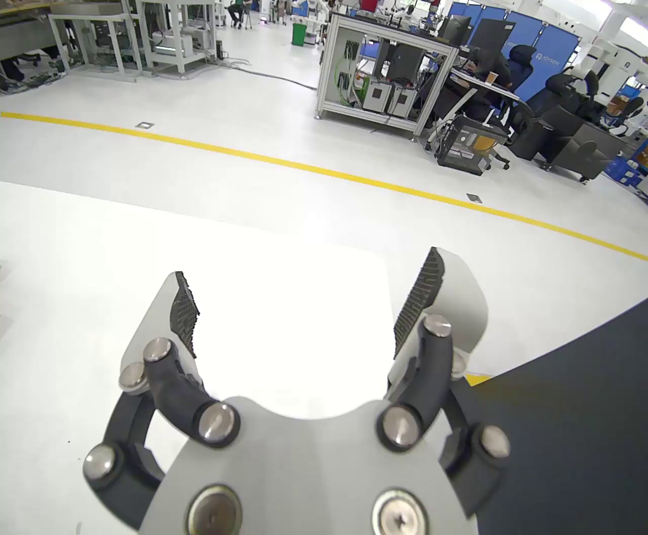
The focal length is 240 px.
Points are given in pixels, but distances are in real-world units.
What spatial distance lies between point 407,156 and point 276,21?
307.49 inches

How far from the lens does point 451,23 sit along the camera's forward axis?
7.990 feet

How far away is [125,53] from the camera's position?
9.760 ft

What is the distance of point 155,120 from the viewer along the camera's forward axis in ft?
7.186

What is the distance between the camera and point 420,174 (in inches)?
88.03

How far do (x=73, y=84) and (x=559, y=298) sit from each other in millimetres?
5165

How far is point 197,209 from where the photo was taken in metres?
1.482

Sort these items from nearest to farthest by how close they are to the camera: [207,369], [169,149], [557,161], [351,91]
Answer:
[207,369] → [169,149] → [351,91] → [557,161]

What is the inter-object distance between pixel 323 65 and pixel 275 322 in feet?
9.572

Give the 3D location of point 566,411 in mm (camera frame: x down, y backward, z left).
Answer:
(366, -537, -640)

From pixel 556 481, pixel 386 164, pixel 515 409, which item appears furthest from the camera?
pixel 386 164

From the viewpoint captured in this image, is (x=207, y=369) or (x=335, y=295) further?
(x=335, y=295)

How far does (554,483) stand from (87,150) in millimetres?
2959

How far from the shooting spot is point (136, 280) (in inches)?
13.95

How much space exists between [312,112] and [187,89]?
1.514 meters

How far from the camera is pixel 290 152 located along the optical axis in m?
2.096

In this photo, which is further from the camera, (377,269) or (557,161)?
(557,161)

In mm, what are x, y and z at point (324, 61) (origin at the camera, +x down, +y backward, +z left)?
(-2042, -2338, -136)

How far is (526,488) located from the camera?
1.855 ft

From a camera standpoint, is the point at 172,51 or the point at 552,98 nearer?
the point at 552,98

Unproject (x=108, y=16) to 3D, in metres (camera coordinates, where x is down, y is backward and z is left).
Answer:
(-2.782, -2.400, 2.253)

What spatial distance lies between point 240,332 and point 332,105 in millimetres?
2921

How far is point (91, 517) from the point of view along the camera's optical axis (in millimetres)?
192
